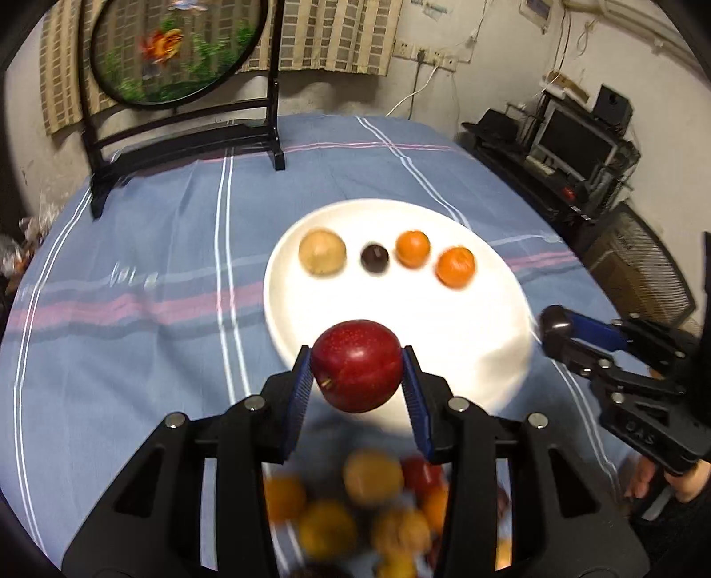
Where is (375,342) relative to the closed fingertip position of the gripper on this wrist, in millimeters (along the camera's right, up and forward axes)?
(8, 11, -23)

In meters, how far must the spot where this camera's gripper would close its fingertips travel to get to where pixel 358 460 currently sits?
0.078

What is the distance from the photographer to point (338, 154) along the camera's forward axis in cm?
44.4

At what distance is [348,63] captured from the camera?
72.3 cm

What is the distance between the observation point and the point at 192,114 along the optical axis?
0.324 m

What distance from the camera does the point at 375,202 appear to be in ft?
1.028

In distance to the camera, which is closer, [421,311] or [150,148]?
[421,311]

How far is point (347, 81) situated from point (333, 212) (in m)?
0.954

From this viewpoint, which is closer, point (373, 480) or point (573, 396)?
point (373, 480)

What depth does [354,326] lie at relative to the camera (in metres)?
0.113

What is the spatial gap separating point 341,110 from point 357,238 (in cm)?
96.8

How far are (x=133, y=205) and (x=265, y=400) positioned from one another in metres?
0.414

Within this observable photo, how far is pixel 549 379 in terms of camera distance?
0.727 ft

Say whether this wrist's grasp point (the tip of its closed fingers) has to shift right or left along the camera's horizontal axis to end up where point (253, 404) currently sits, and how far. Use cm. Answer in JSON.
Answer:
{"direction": "left", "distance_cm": 3.1}

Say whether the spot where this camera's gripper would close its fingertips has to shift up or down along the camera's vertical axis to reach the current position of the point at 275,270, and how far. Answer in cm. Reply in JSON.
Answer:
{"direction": "up", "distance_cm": 4.5}

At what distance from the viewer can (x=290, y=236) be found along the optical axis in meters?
0.253

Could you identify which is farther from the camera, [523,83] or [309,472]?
[523,83]

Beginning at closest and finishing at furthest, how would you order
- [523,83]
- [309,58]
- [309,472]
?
[309,472] → [309,58] → [523,83]

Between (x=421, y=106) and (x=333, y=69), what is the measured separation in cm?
51.8

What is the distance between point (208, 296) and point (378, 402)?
0.654ft

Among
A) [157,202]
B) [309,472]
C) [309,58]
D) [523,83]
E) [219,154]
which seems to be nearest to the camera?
[309,472]

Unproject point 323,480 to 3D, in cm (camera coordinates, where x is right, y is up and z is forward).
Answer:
(-2.2, -13.6, 15.2)

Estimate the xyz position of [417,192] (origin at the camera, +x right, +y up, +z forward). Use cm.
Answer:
(9.4, 13.9, 39.6)

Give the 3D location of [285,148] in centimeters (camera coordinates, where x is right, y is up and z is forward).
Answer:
(-13.1, 25.0, 45.4)

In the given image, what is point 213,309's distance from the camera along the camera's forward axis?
228mm

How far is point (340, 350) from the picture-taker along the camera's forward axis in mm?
105

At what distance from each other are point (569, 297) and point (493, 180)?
0.980 feet
